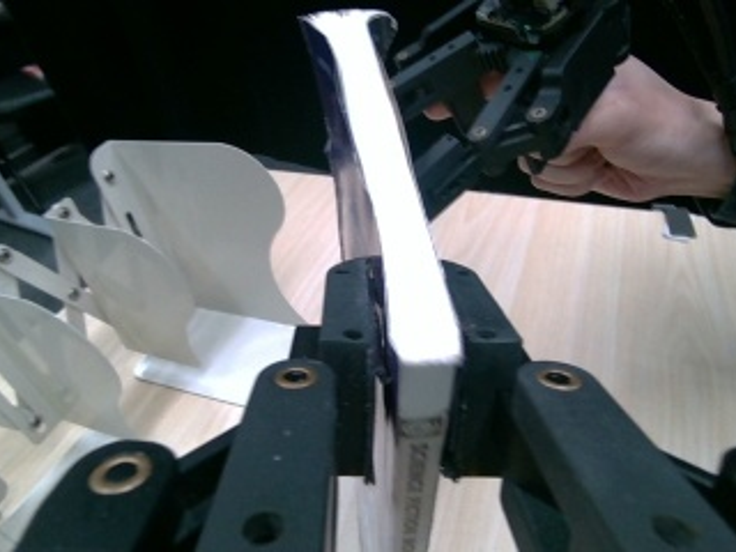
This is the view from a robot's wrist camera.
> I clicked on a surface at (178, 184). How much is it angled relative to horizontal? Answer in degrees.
89
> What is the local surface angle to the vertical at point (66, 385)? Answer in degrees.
1
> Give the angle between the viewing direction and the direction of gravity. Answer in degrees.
50
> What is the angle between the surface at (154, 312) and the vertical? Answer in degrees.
1
